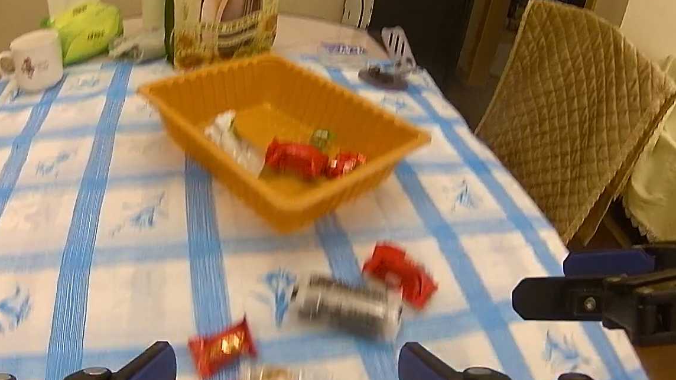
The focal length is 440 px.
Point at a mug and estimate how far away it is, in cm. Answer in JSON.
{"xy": [31, 60], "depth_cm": 55.5}
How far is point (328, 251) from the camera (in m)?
0.404
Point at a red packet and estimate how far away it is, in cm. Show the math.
Position in the image: (399, 274)
Opposite edges: (372, 252), (431, 296)
Apparent size = sqrt((431 - 372)**2 + (296 - 252)**2) = 74 px
Physical size ~ 6.6 cm
Depth = focal length * physical size / apparent size = 440 * 6.6 / 74 = 39.2 cm
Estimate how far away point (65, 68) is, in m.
0.668
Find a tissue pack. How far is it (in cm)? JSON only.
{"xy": [87, 28], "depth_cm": 66.3}
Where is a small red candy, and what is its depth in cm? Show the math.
Position in the image: (221, 345)
Opposite edges: (193, 362), (252, 337)
Apparent size = sqrt((252 - 193)**2 + (362 - 337)**2) = 64 px
Physical size ~ 4.6 cm
Depth = focal length * physical size / apparent size = 440 * 4.6 / 64 = 31.6 cm
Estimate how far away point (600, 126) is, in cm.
72.1
